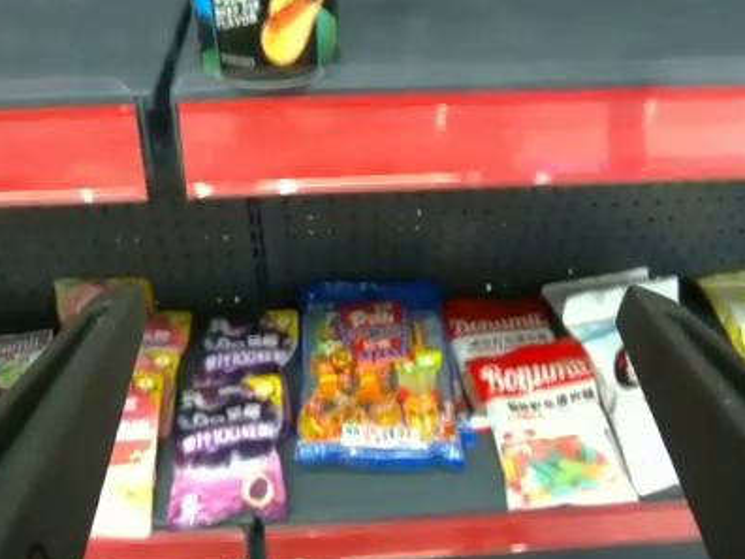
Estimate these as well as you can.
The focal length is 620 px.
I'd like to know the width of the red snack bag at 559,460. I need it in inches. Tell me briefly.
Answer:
About 4.3 inches, judging by the image.
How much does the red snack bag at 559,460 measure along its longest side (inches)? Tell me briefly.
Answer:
Roughly 6.3 inches at its longest.
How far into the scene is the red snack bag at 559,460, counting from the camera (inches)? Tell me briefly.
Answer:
That's 23.1 inches.
